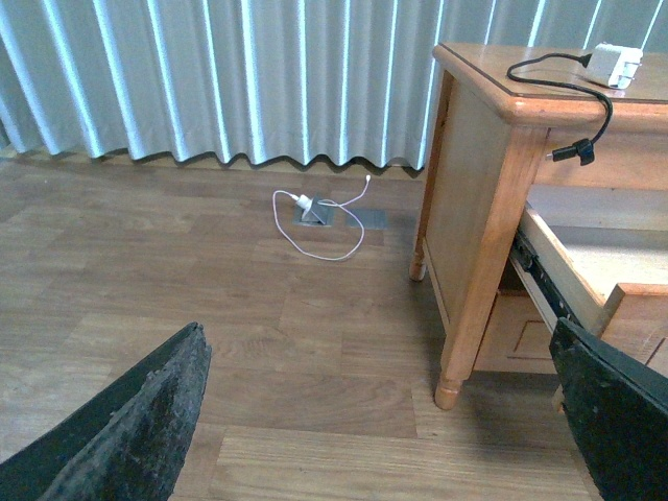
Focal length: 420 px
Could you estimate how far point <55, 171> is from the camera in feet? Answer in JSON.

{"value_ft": 5.0}

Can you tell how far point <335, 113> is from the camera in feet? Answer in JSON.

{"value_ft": 4.8}

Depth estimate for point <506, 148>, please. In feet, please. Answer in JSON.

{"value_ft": 1.4}

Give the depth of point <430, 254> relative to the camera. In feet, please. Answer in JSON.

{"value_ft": 2.8}

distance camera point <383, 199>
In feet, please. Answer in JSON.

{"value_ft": 4.6}

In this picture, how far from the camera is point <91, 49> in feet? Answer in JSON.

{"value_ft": 4.4}

